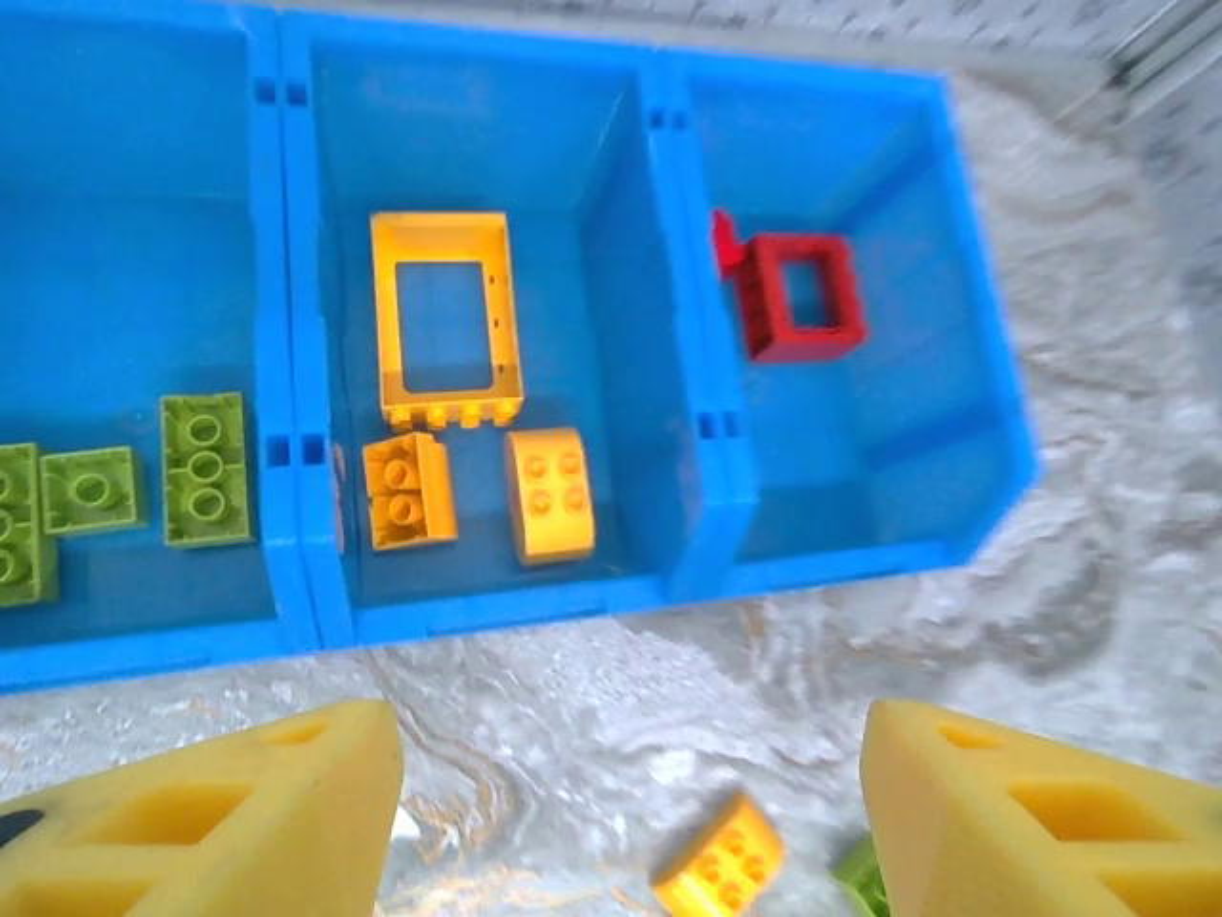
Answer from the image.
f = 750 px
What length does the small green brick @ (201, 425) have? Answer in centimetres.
6.5

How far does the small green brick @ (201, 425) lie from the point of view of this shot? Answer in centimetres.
32.0

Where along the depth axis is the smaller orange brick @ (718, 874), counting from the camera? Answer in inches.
13.4

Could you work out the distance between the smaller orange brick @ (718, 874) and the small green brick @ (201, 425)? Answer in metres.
0.305

